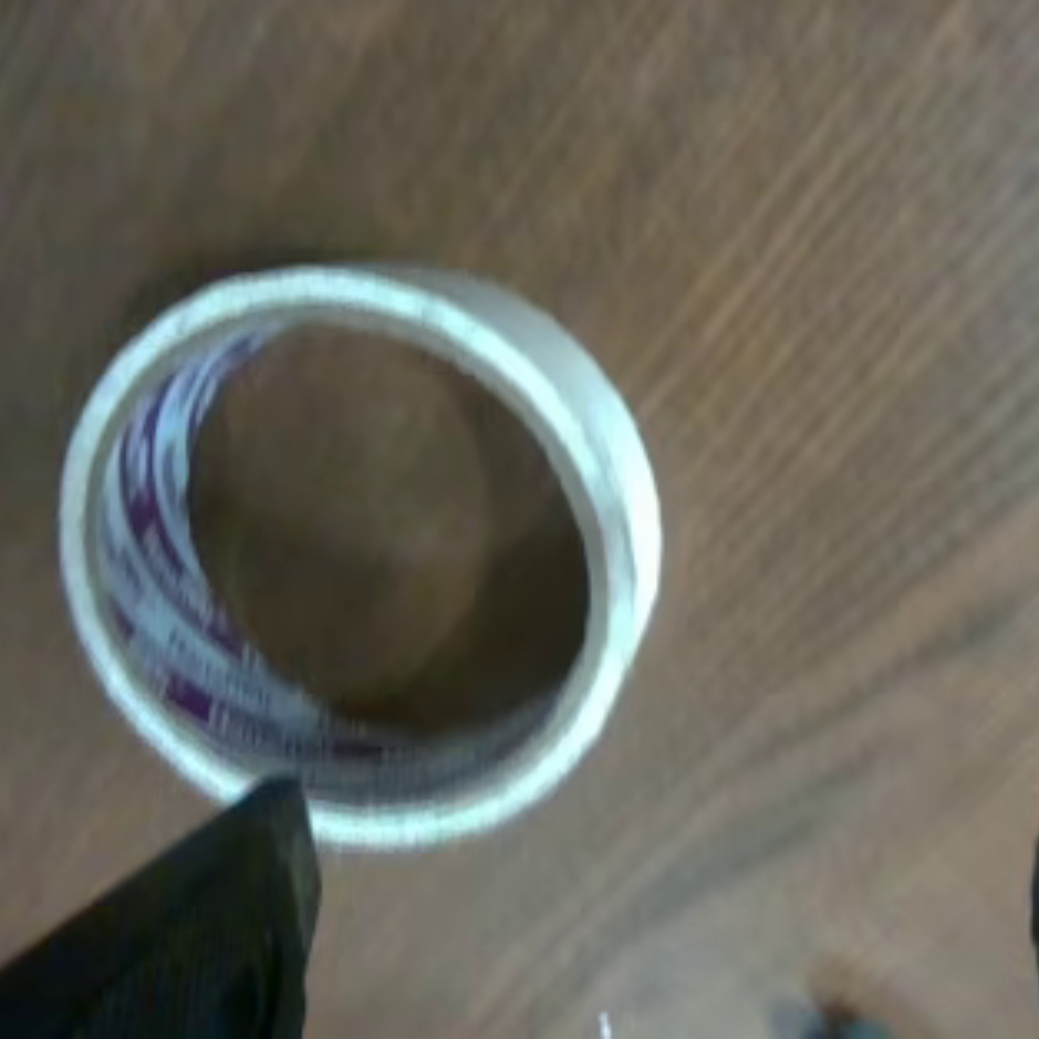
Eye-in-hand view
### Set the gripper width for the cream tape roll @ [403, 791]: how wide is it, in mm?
94 millimeters.

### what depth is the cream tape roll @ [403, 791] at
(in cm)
17.4 centimeters.

